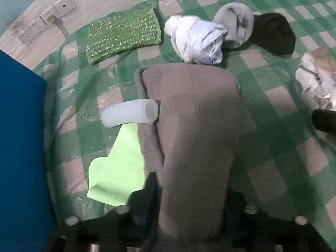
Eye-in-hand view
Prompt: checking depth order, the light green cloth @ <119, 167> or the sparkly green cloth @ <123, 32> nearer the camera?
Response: the light green cloth

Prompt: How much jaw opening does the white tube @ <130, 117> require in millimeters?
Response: 19 millimeters

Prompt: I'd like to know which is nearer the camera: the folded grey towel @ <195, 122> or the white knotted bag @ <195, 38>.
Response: the folded grey towel

